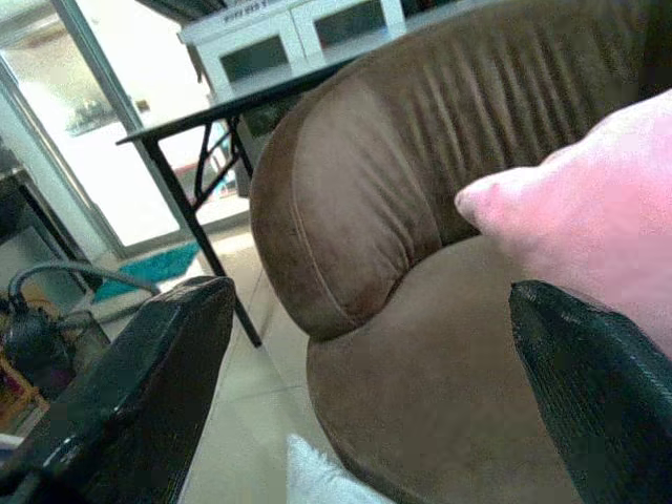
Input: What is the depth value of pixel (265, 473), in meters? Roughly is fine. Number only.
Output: 0.91
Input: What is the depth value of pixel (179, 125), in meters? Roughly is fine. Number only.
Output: 0.94
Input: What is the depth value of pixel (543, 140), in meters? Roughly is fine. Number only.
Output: 0.69
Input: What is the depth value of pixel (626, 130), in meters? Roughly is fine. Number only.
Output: 0.23
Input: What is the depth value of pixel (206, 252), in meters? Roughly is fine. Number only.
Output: 1.14
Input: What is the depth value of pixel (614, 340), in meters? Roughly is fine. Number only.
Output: 0.07
